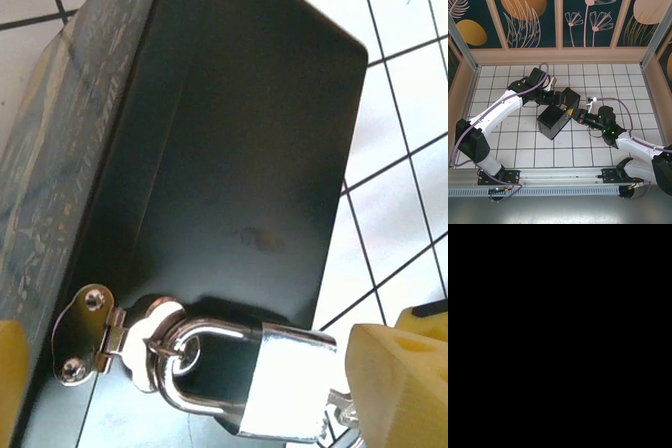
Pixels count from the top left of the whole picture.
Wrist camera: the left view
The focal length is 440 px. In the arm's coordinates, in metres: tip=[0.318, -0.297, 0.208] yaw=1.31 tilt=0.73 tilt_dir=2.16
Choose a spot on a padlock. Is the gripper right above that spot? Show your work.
Padlock: at (276, 383)
Spot straight below the gripper: (152, 326)
Error right in the image ≈ 0.033 m
Error up in the image ≈ -0.017 m
Image right, in the arm's axes = (cos(yaw), sin(yaw)) = (cos(1.31), sin(1.31)) = (0.258, 0.966)
Image up, in the arm's axes = (-sin(yaw), cos(yaw)) = (-0.966, 0.258)
Move = error right × image right + error up × image up = 0.033 × (0.258, 0.966) + (-0.017) × (-0.966, 0.258) = (0.025, 0.027) m
New position = tip + move = (0.318, -0.297) + (0.025, 0.027) = (0.343, -0.270) m
Distance to move = √(0.025² + 0.027²) = 0.037 m
Lined up (within 0.02 m)? 0.037 ≥ 0.02, so no
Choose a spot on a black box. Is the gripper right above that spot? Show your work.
Black box: at (248, 138)
Spot straight below the gripper: (152, 326)
Error right in the image ≈ 0.032 m
Error up in the image ≈ 0.050 m
Image right, in the arm's axes = (cos(yaw), sin(yaw)) = (cos(1.31), sin(1.31)) = (0.258, 0.966)
Image up, in the arm's axes = (-sin(yaw), cos(yaw)) = (-0.966, 0.258)
Move = error right × image right + error up × image up = 0.032 × (0.258, 0.966) + 0.050 × (-0.966, 0.258) = (-0.040, 0.044) m
New position = tip + move = (0.318, -0.297) + (-0.040, 0.044) = (0.278, -0.253) m
Distance to move = √((-0.040)² + 0.044²) = 0.059 m
Lined up (within 0.02 m)? 0.059 ≥ 0.02, so no
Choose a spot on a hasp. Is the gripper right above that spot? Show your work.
Hasp: at (84, 332)
Spot straight below the gripper: (152, 326)
Error right in the image ≈ -0.016 m
Error up in the image ≈ 0.000 m
Image right, in the arm's axes = (cos(yaw), sin(yaw)) = (cos(1.31), sin(1.31)) = (0.258, 0.966)
Image up, in the arm's axes = (-sin(yaw), cos(yaw)) = (-0.966, 0.258)
Move = error right × image right + error up × image up = -0.016 × (0.258, 0.966) + 0.000 × (-0.966, 0.258) = (-0.004, -0.015) m
New position = tip + move = (0.318, -0.297) + (-0.004, -0.015) = (0.314, -0.312) m
Distance to move = √((-0.004)² + (-0.015)²) = 0.016 m
Lined up (within 0.02 m)? 0.016 < 0.02, so yes
